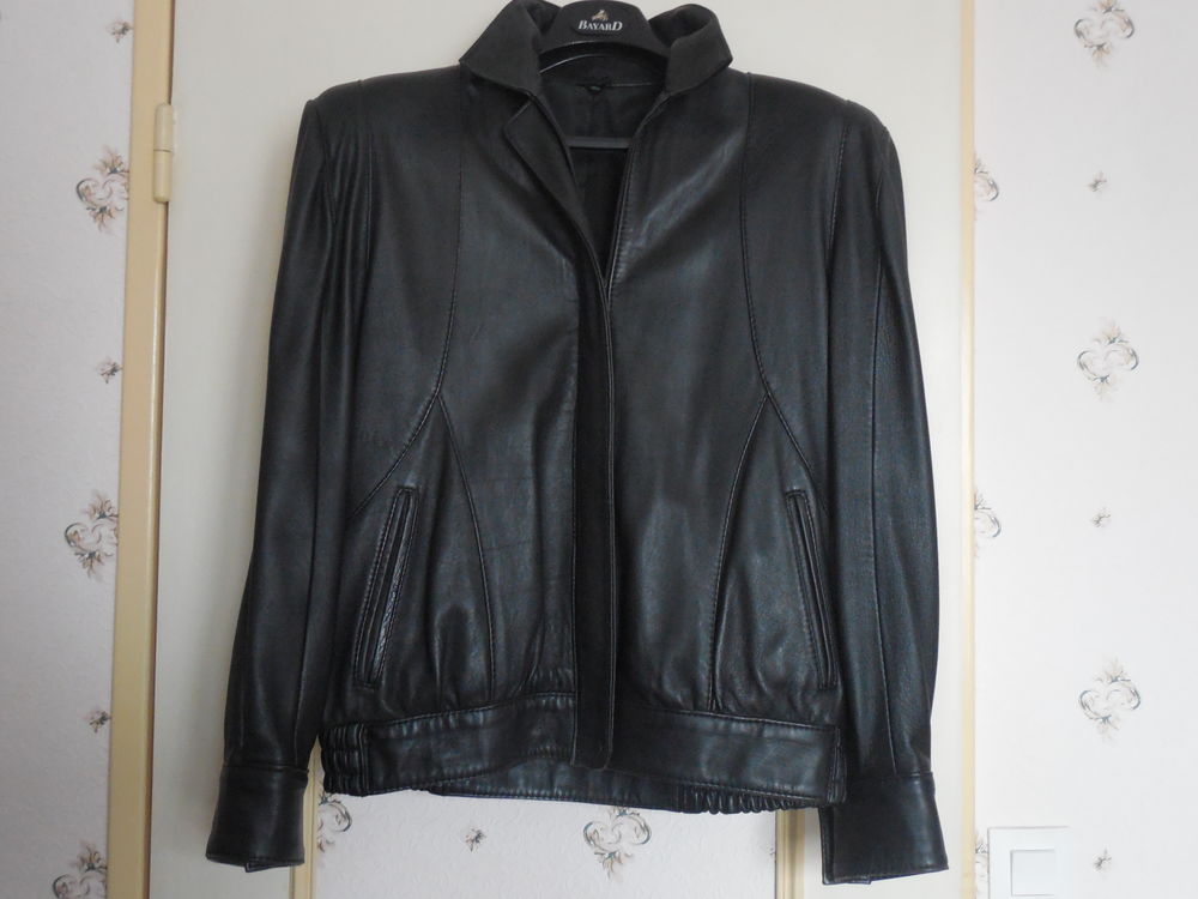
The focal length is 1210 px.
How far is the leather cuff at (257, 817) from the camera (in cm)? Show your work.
Edges: (257, 763), (257, 872)
True size ≈ 9.4 cm
Apparent size = 872 - 763 = 109 px
Distance from the camera = focal length × true size / apparent size = 1210 × 9.4 / 109 = 104.3 cm
